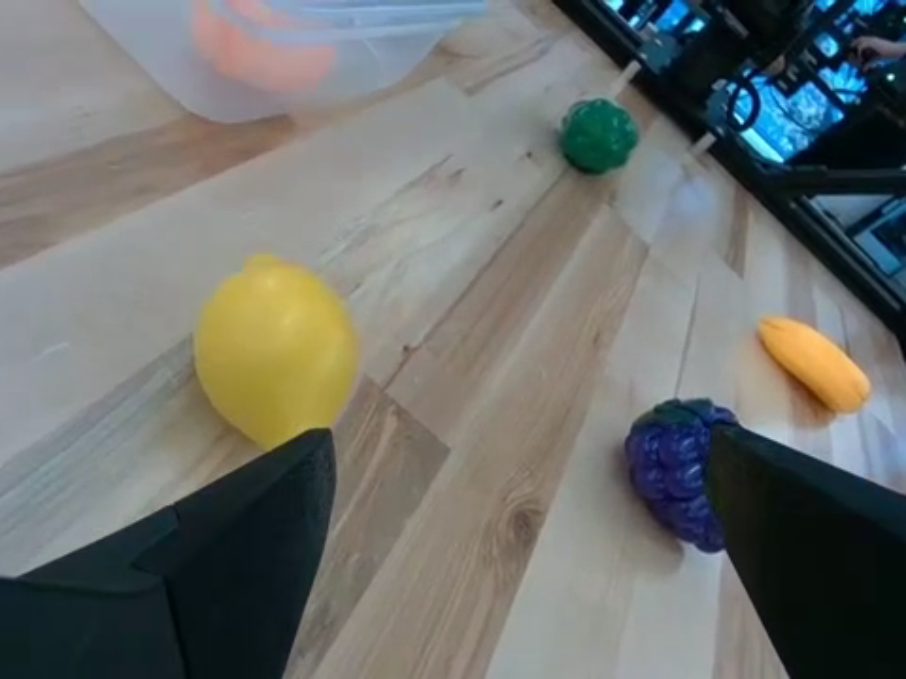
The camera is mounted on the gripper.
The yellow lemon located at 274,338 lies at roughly 15.3 cm from the camera.
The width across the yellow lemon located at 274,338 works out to 4.4 cm.
